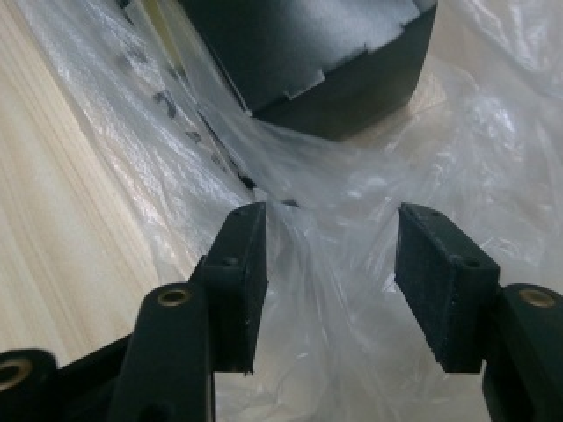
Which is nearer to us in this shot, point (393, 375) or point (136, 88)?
point (393, 375)

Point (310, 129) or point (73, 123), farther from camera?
point (73, 123)

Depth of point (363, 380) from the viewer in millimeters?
121 mm

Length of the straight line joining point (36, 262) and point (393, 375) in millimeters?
141 mm

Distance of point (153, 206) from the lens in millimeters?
145 mm

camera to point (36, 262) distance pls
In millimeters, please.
155 mm

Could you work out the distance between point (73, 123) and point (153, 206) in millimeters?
57 mm

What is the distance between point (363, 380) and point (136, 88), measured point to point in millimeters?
138 mm

